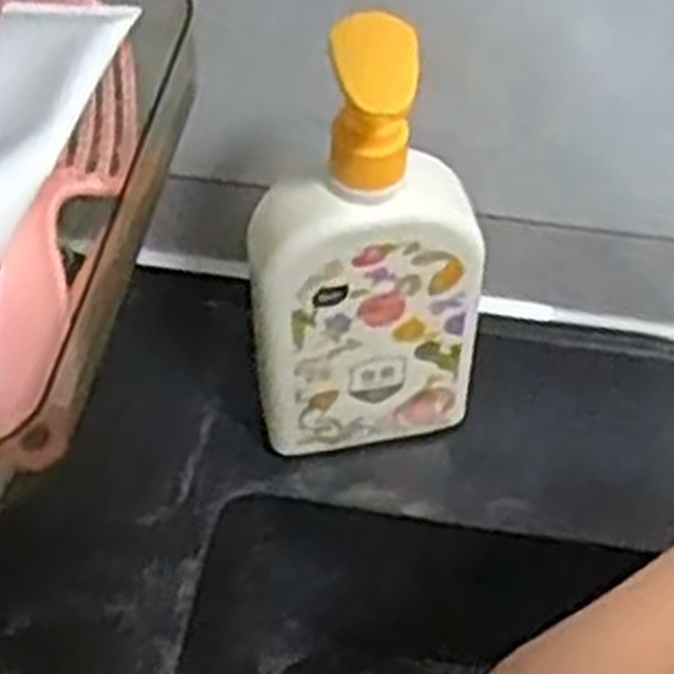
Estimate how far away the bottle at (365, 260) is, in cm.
57.1
